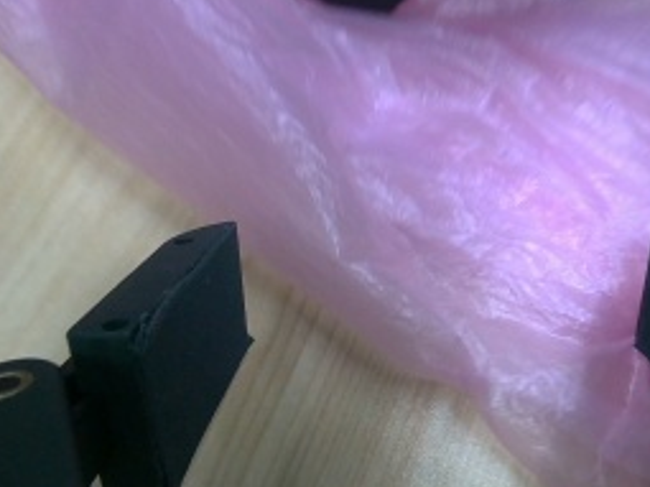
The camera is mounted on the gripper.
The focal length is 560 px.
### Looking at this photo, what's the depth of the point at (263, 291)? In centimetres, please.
9.8cm

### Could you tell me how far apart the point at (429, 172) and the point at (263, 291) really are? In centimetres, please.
3.6cm

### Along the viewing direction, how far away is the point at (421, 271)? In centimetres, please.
9.3cm

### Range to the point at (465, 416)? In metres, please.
0.087m

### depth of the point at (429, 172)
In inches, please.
3.9in

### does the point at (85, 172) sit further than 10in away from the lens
No

